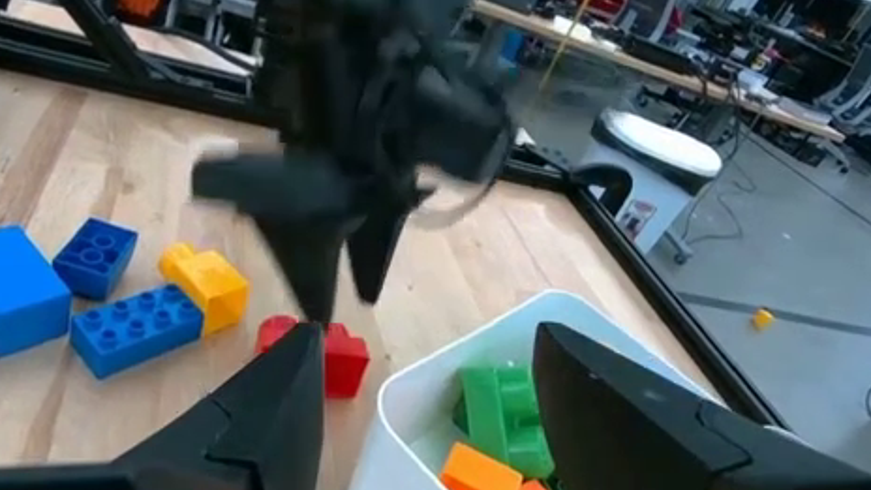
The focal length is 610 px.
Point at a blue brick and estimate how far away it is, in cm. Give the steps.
Position in the image: (151, 323)
Endpoints: (77, 352), (193, 304)
Span in pixels = √((193 − 77)² + (352 − 304)²) = 126 px
True span ≈ 6.6 cm
Distance from the camera = focal length × true span ÷ span in pixels = 610 × 6.6 ÷ 126 = 32.0 cm
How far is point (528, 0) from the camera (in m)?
2.177
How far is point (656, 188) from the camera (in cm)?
206.4
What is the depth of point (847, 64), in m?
4.541
